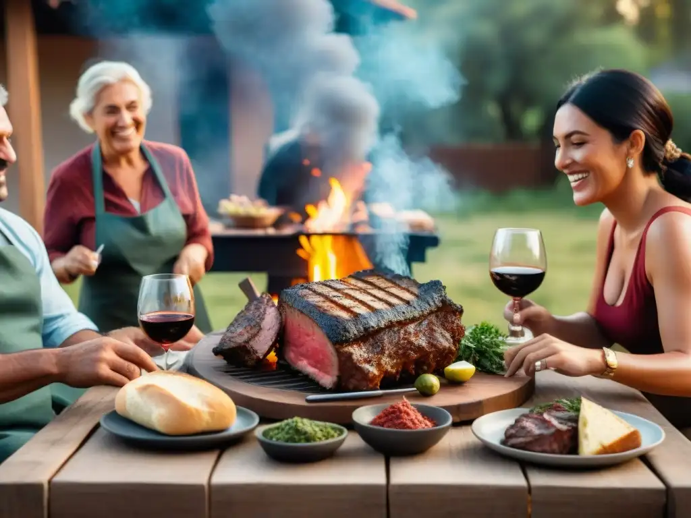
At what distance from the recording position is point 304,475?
160 centimetres

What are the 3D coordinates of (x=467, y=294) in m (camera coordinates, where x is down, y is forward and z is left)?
(0.52, 12.09, -1.80)

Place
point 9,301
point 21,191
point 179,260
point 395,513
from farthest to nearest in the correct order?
1. point 21,191
2. point 179,260
3. point 9,301
4. point 395,513

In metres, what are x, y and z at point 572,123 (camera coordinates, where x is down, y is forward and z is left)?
(-0.45, 2.74, -0.76)

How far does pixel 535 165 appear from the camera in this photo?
59.5ft

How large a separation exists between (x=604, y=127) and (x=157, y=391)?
5.61 ft

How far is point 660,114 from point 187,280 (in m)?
1.68

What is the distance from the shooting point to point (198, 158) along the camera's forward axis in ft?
29.1

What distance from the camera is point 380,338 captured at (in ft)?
7.10

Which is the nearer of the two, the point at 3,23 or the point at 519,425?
the point at 519,425

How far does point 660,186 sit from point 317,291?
1254mm

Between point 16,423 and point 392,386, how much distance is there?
3.79 ft

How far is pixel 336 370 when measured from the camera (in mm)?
2094

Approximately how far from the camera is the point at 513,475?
5.23 ft

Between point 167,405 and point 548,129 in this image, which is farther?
point 548,129

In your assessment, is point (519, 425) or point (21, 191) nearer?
point (519, 425)

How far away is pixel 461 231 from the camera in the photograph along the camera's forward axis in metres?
15.9

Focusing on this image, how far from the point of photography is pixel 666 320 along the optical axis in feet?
7.84

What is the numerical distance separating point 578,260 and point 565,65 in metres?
7.71

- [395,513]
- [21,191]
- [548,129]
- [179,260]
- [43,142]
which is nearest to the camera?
[395,513]

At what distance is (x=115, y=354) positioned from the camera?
2.12 meters

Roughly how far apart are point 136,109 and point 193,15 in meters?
3.44

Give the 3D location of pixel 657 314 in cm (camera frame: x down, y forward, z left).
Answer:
(18, 263, -100)
